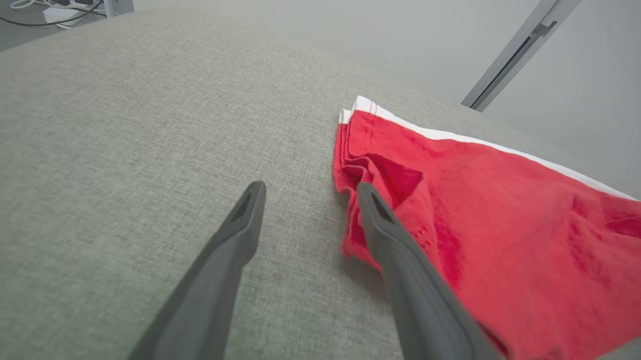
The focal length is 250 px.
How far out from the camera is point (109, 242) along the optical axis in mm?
106

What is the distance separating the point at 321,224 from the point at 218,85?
14.8 cm

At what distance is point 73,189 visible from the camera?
0.381 ft

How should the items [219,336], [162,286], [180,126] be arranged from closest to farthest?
[219,336], [162,286], [180,126]

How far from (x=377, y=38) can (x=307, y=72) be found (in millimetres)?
422

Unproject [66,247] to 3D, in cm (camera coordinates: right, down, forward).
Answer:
(-10.8, 3.2, 10.0)

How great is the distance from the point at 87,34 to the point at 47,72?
79 millimetres

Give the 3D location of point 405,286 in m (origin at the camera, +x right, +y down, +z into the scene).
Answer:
(0.022, 0.030, 0.064)

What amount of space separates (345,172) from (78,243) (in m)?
0.140

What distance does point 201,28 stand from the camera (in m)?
0.282

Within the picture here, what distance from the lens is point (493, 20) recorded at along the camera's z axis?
51.6cm

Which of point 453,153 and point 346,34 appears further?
point 346,34

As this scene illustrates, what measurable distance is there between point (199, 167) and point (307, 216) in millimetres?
69

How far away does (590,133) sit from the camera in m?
0.609

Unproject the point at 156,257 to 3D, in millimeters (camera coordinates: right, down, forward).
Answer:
(-72, 37, 107)

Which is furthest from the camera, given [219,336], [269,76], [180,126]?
[269,76]

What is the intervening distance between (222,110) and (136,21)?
19.9 centimetres

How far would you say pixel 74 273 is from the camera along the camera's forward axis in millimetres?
95

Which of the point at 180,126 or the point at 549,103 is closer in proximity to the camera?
the point at 180,126

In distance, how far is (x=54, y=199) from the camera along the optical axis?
0.111 meters

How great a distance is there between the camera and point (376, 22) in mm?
569

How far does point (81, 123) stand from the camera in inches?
5.63

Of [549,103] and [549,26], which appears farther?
[549,103]
